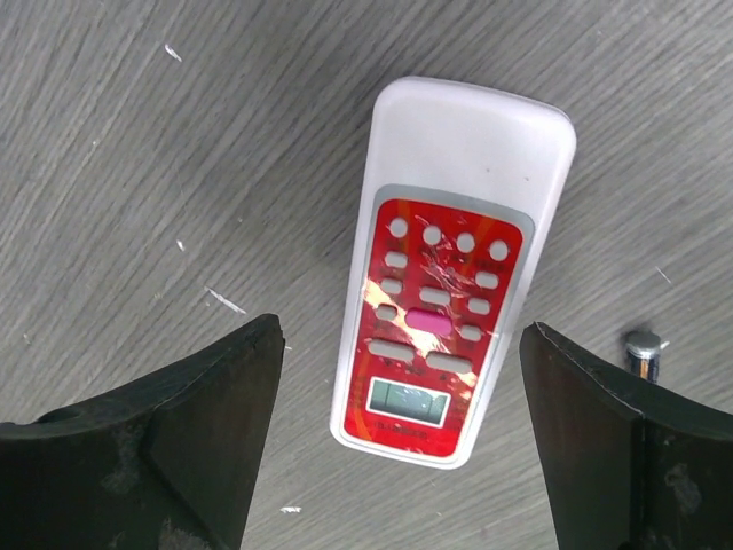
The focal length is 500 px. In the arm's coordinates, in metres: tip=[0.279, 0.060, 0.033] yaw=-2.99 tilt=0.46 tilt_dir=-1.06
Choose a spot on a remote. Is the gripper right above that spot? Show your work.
Remote: pixel (470, 146)
Going straight down, the gripper lands at: (404, 321)
Error right in the image: about 0.018 m
Error up in the image: about 0.055 m
Image right, in the arm's axes = (cos(yaw), sin(yaw)) = (cos(-2.99), sin(-2.99)) = (-0.989, -0.151)
Image up, in the arm's axes = (-sin(yaw), cos(yaw)) = (0.151, -0.989)
Move = error right * image right + error up * image up = 0.018 * (-0.989, -0.151) + 0.055 * (0.151, -0.989) = (-0.009, -0.057) m
Goal = tip + move = (0.279, 0.060) + (-0.009, -0.057) = (0.270, 0.003) m
Distance to move = sqrt((-0.009)^2 + (-0.057)^2) = 0.058 m
Lined up (within 0.02 m)? 0.058 >= 0.02, so no
